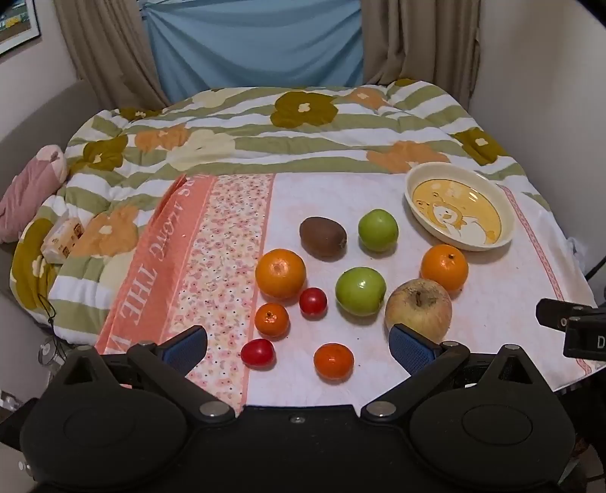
Checking the spot at (437, 145) against the spot at (341, 246), the farther from the camera turns out to be the spot at (437, 145).
Checking the spot at (393, 258) against the spot at (217, 363), the farther from the camera turns out to be the spot at (393, 258).
Checking the spot at (256, 345) against the spot at (320, 272), the farther from the camera turns out to be the spot at (320, 272).
The photo places the spot at (181, 326) at a depth of 0.318 m.
distance from the spot at (393, 258) to the spot at (320, 272) is roughly 0.100 m
